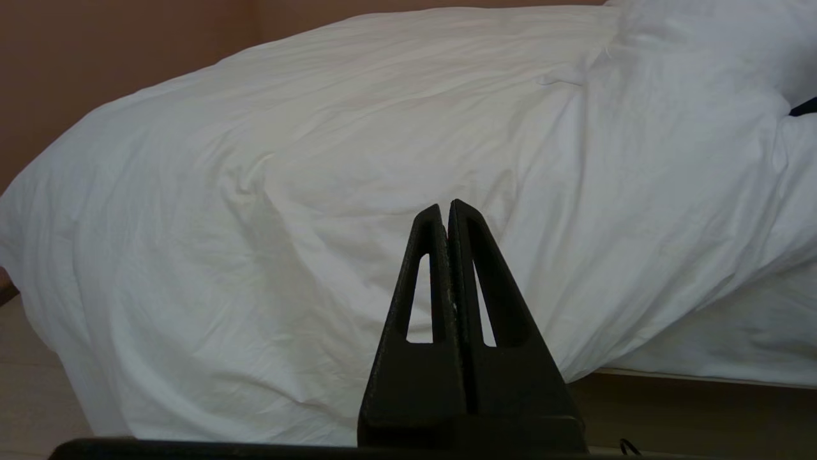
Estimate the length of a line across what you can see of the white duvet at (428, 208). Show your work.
Actual size: about 110.3 cm
Opposite edges: (33, 323), (785, 105)
Apparent size = sqrt((785 - 33)^2 + (323 - 105)^2) = 783 px
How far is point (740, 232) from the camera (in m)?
0.383
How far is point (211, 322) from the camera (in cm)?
47.6
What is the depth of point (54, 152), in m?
0.589
